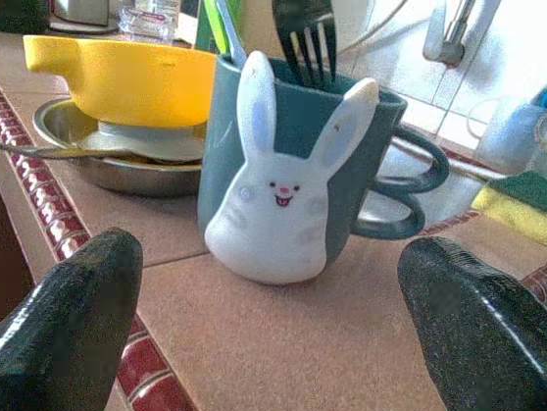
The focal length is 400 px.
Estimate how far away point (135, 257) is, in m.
0.09
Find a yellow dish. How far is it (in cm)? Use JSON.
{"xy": [130, 83], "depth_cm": 23.1}
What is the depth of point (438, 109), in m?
0.58
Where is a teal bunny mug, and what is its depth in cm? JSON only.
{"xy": [278, 132], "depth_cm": 14.3}
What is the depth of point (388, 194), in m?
0.18
